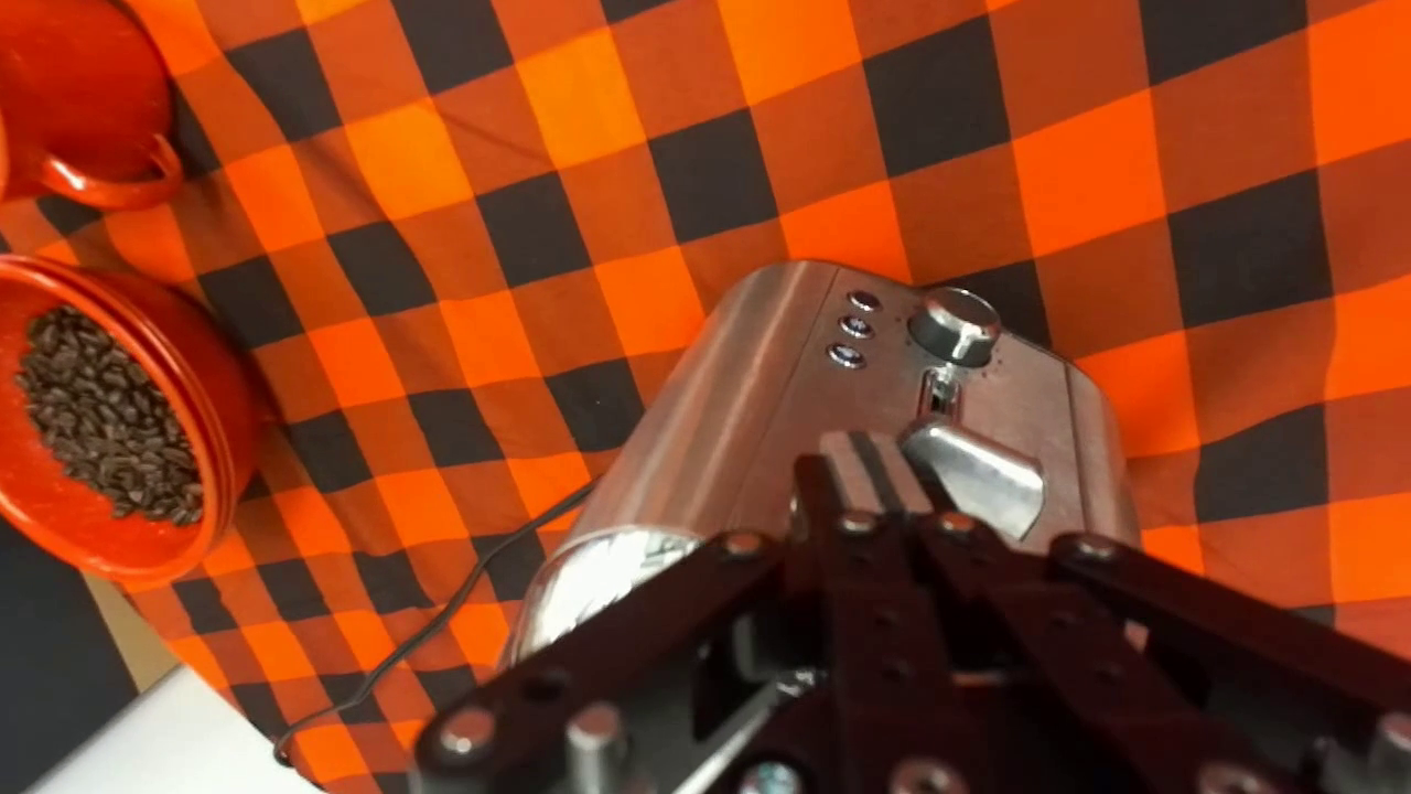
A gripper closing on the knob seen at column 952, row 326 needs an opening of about 2.5 centimetres.
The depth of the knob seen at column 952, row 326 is 24.4 centimetres.
